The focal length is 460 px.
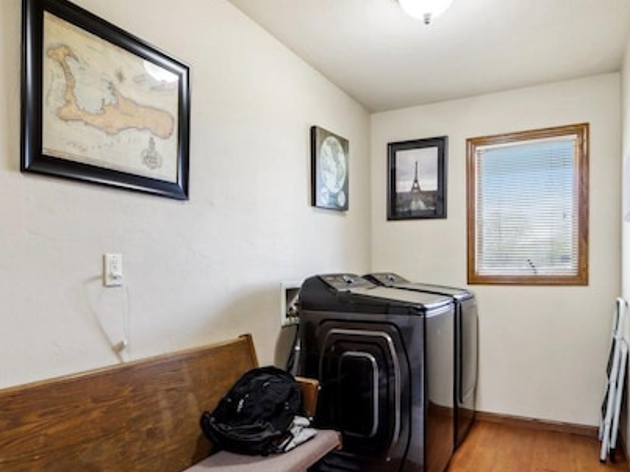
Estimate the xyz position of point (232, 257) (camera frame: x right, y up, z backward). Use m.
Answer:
(-0.42, -0.11, -2.28)

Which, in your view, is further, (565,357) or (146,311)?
(565,357)

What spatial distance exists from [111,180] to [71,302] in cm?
46

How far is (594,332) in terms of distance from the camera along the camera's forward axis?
319cm

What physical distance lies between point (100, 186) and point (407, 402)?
1693mm

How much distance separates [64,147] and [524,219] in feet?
10.1

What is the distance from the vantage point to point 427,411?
226cm

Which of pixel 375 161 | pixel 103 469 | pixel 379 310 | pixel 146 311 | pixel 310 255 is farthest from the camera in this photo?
pixel 375 161

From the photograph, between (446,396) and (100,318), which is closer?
(100,318)

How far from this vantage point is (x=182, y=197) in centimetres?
197

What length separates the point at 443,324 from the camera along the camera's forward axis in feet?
8.31

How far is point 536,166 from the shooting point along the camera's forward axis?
3433 millimetres

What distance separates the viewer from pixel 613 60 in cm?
303

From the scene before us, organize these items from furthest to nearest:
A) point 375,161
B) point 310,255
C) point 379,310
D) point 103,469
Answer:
point 375,161 → point 310,255 → point 379,310 → point 103,469

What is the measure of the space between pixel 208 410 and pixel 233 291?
59cm

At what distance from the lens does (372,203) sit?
13.0 ft

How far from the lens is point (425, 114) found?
12.5ft

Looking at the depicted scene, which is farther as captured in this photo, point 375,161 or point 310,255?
point 375,161

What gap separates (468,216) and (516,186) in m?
0.40

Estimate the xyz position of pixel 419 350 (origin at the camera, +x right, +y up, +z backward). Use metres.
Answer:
(0.51, -0.56, -2.23)

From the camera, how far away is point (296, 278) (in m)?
2.80

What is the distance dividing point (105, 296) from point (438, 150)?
9.38 ft

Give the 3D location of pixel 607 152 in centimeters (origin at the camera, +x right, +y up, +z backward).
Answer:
(197, 56, -320)
